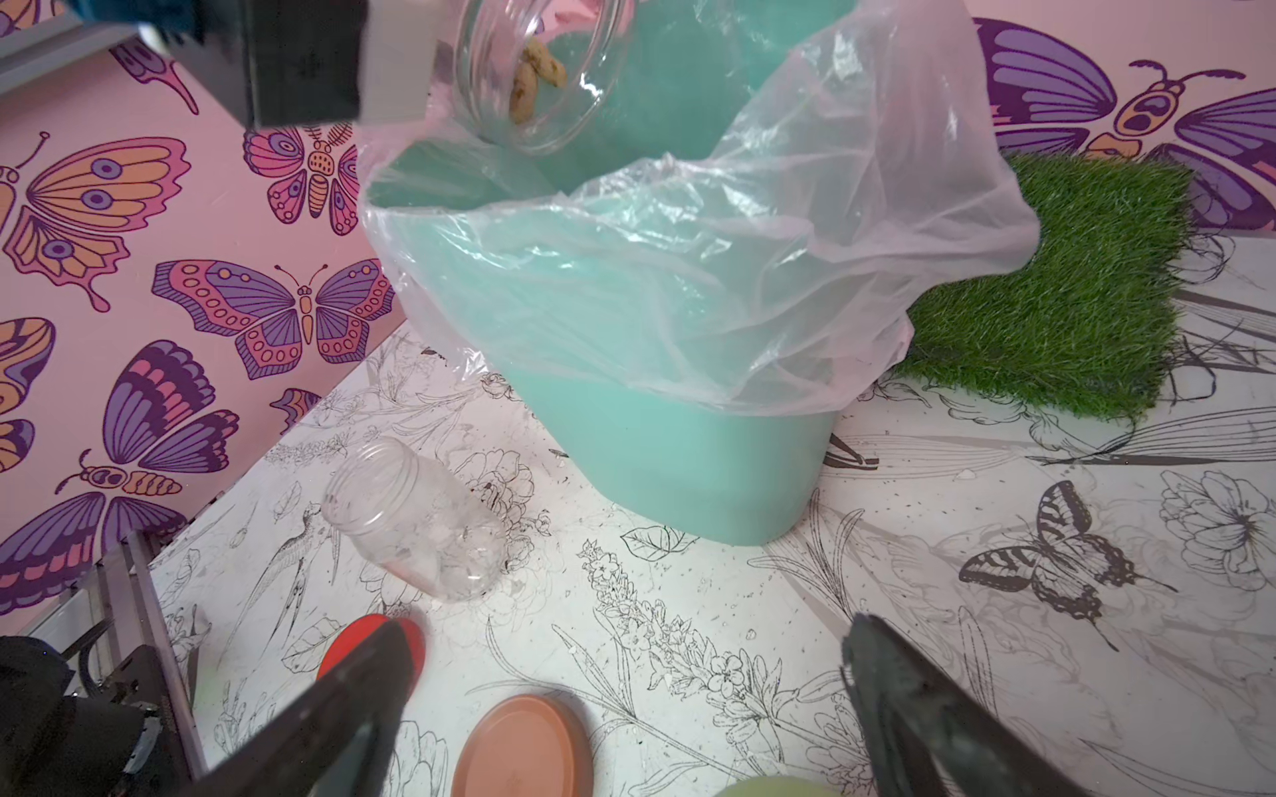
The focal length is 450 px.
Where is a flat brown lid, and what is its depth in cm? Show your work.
Position in the image: (525, 750)
Edge pixels: (465, 743), (592, 743)
Apparent size = 592 − 465 = 127 px
Physical size ≈ 7.9 cm
Distance = focal length × physical size / apparent size = 450 × 7.9 / 127 = 28.0 cm
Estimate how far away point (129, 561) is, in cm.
53.7
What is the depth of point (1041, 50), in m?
0.360
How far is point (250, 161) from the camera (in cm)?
56.9
